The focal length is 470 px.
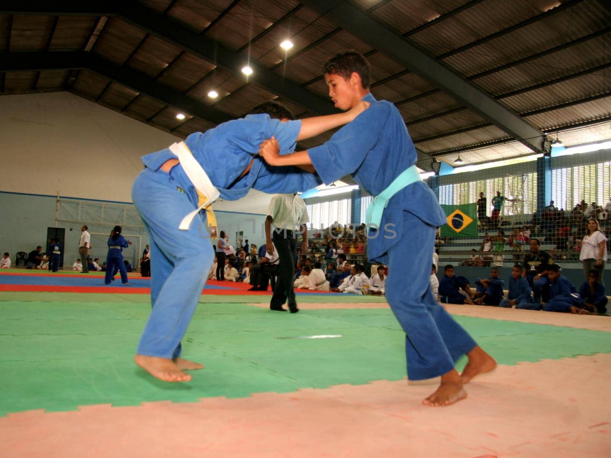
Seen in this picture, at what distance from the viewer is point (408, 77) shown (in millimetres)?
14773

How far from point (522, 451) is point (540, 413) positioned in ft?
1.65

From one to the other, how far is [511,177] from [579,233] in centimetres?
405

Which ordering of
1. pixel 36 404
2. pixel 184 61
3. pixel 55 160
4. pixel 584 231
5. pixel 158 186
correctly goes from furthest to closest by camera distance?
pixel 55 160 > pixel 184 61 > pixel 584 231 > pixel 158 186 > pixel 36 404

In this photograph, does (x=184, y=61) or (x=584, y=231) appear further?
(x=184, y=61)

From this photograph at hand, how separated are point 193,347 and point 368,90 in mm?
1959

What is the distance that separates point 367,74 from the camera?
241cm

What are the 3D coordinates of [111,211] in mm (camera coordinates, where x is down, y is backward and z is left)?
(-872, -23182, 9613)

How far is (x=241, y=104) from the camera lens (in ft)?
62.9

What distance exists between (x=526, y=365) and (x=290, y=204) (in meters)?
3.54

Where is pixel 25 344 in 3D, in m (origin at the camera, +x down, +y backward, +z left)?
(0.72, -2.91, 1.75)

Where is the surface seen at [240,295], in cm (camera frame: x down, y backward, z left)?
(120, -849, 118)

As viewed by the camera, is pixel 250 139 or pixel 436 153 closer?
pixel 250 139

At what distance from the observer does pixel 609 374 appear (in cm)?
269

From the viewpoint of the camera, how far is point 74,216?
22339 millimetres

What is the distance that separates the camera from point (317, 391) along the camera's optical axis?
2.11m

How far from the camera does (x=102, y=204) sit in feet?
74.8

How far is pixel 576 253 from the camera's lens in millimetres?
12161

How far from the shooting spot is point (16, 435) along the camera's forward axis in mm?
1386

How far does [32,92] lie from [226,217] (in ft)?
36.1

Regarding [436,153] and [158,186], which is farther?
[436,153]

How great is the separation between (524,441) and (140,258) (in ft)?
76.9

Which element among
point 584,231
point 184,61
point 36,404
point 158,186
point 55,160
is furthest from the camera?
point 55,160
